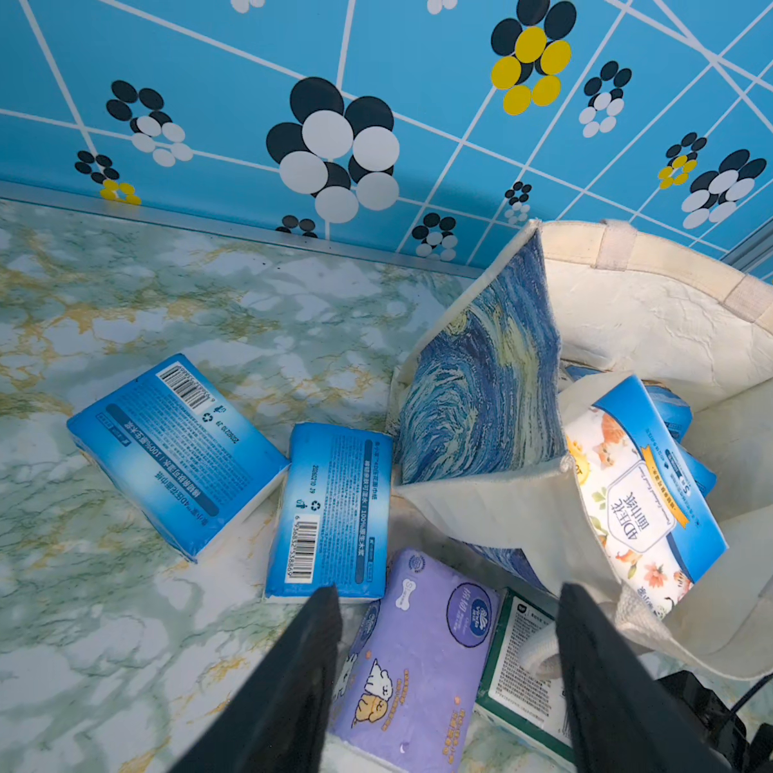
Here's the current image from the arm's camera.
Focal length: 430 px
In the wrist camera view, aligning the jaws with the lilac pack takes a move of 2.8 cm left and 27.3 cm down.
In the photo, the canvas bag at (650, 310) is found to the right of the gripper.
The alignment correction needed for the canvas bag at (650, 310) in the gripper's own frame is 18.6 cm right and 4.7 cm down.
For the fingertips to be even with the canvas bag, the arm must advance 30.2 cm.
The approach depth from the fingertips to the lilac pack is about 12.8 cm.
